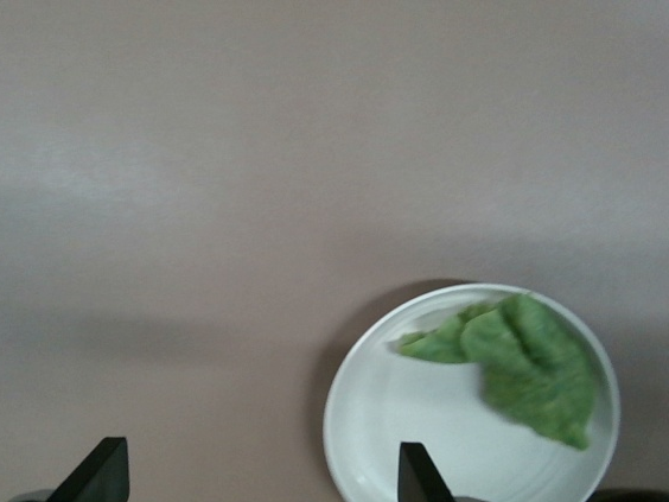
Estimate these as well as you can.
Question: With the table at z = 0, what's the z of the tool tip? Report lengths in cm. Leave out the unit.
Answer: 16.7

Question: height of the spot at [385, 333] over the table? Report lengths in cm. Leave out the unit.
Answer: 1.5

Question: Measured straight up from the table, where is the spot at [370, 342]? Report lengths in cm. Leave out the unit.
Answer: 1.9

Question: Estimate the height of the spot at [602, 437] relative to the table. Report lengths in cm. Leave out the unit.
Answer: 2.3

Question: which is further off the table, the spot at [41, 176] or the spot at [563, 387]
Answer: spot at [563, 387]

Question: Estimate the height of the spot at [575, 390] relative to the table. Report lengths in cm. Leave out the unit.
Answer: 3.5

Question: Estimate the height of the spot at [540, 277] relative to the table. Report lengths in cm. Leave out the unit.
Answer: 0.0

